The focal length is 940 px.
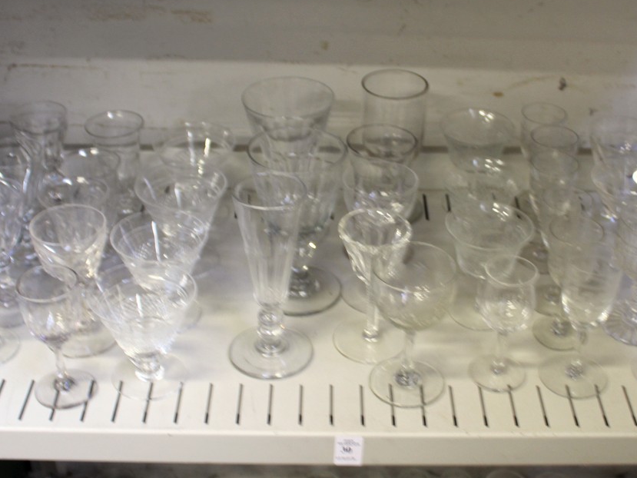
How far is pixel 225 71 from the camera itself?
1.46 meters

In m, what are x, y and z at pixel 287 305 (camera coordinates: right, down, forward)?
(-0.04, 0.09, 1.30)

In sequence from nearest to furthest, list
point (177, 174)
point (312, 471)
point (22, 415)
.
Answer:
point (22, 415) < point (177, 174) < point (312, 471)

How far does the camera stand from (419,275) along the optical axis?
1.24 m

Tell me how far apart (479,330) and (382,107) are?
362 millimetres

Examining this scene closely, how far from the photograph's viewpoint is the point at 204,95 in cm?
148

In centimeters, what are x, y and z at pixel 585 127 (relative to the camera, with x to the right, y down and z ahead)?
(42, -18, 147)

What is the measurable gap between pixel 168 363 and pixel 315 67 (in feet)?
1.69

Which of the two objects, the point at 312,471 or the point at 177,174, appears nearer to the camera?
the point at 177,174

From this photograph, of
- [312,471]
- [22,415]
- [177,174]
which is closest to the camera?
[22,415]

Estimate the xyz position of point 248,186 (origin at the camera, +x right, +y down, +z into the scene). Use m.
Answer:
(-0.10, -0.07, 1.31)

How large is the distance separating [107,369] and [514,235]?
0.56 meters

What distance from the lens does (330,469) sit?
1.88 m

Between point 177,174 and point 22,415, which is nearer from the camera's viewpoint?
point 22,415

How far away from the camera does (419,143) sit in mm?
1367

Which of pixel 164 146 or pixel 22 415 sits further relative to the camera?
pixel 164 146

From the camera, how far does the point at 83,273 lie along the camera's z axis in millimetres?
1246

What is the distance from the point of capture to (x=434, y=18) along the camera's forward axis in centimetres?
139

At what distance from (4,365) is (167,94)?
496mm

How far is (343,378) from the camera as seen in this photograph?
3.89 ft

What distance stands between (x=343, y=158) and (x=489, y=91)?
0.30 metres

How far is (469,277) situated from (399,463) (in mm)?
339

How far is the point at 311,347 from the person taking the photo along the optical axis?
4.05 feet
